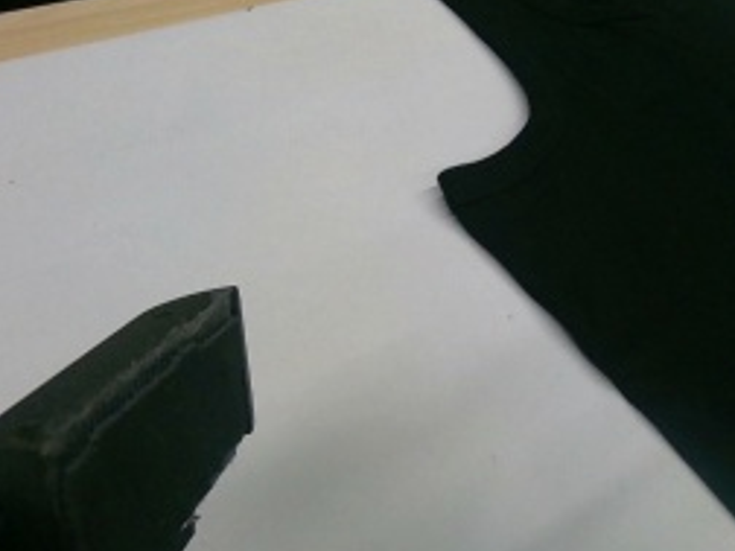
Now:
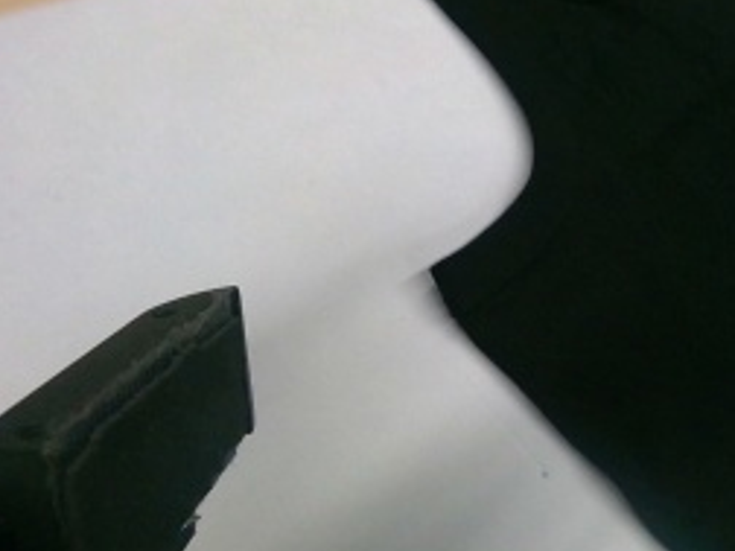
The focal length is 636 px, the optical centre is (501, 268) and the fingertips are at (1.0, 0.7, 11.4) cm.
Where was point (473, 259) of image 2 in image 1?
[472, 173]
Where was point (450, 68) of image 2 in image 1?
[472, 65]
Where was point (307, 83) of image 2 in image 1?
[363, 71]
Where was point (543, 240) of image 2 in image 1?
[529, 166]
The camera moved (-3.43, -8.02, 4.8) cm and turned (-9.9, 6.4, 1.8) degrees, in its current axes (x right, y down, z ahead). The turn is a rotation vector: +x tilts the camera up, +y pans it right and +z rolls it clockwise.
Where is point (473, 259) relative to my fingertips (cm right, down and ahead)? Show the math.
Same point in image 1: (472, 173)
Lens distortion: small
With the camera's turn undone = (472, 173) rotated by (9.9, -6.4, -1.8) degrees = (392, 57)
Parallax in y = 57 - 259 = -202 px
Pixels from centre = 57 - 268 = -211 px
Depth = (focal length * move down - pixels from centre * move ahead) / parallax = (636 * (-8.02) - (-211) * 4.8) / (-202) = (-5100.72 - (-1012.8)) / (-202) = -4087.92 / (-202) = 20.2 cm
Right of the camera = (x - centre x) * depth / focal length = (473 - 501) * 20.2 / 636 = -0.9 cm
Down from the camera = (y - centre y) * depth / focal length = (259 - 268) * 20.2 / 636 = -0.3 cm
Offset = (right, down, depth) - fingertips = (-0.9, -0.3, 20.2) - (1.0, 0.7, 11.4) = (-1.9, -1.0, 8.8) cm
Would the fingertips close on that exact spot? no
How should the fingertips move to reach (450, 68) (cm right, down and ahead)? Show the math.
Same point in image 1: (472, 65)
Lens distortion: small
With the camera's turn undone = (472, 65) rotated by (9.9, -6.4, -1.8) degrees = (386, -66)
Parallax in y = -66 - 68 = -134 px
Pixels from centre = -66 - 268 = -334 px
Depth = (focal length * move down - pixels from centre * move ahead) / parallax = (636 * (-8.02) - (-334) * 4.8) / (-134) = (-5100.72 - (-1603.2)) / (-134) = -3497.52 / (-134) = 26.1 cm
Right of the camera = (x - centre x) * depth / focal length = (450 - 501) * 26.1 / 636 = -2.1 cm
Down from the camera = (y - centre y) * depth / focal length = (68 - 268) * 26.1 / 636 = -8.2 cm
Offset = (right, down, depth) - fingertips = (-2.1, -8.2, 26.1) - (1.0, 0.7, 11.4) = (-3.1, -8.9, 14.7) cm
Would the fingertips close on that exact spot? no
